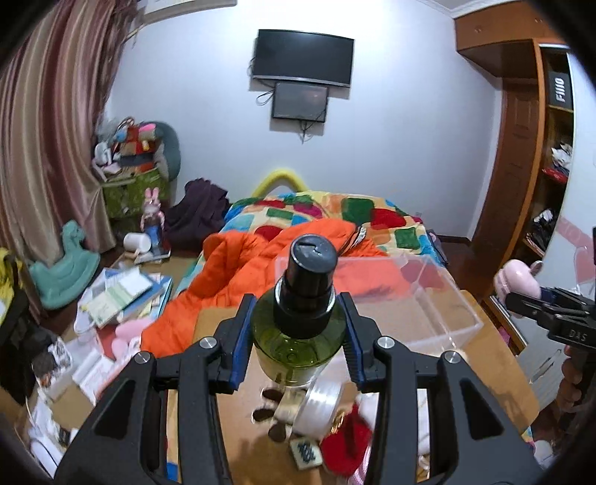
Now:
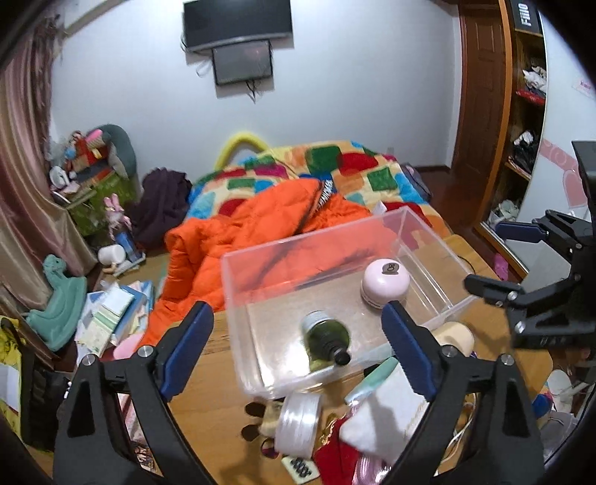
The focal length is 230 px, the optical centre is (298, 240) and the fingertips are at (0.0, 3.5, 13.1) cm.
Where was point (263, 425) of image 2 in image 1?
[279, 408]
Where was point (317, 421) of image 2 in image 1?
[335, 406]
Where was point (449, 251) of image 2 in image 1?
[463, 300]
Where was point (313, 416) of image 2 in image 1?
[334, 399]
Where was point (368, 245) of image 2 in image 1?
[391, 283]
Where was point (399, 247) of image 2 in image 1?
[417, 289]
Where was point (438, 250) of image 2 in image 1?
[452, 298]
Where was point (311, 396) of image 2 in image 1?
[335, 382]
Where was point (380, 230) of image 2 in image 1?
[403, 271]
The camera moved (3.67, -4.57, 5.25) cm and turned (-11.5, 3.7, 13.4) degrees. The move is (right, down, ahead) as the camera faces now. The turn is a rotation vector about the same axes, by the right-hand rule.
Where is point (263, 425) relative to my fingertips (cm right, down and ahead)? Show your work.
Same point in image 1: (279, 408)
Lens distortion: too large to triangulate
Depth by eye ≈ 16.6 cm
Right of the camera ≈ -3.4 cm
Down from the camera ≈ 17.8 cm
Offset = (right, down, depth) − fingertips = (-3.4, 17.8, 16.6) − (0.0, 3.5, 13.1) = (-3.4, 14.3, 3.5) cm
Would closing now pinch that exact spot? no
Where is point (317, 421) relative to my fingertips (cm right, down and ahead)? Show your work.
Same point in image 1: (335, 406)
Lens distortion: too large to triangulate
Depth by eye ≈ 13.3 cm
Right of the camera ≈ 1.4 cm
Down from the camera ≈ 13.5 cm
Offset = (right, down, depth) − fingertips = (1.4, 13.5, 13.3) − (0.0, 3.5, 13.1) = (1.4, 10.0, 0.2) cm
Would closing now pinch that exact spot? no
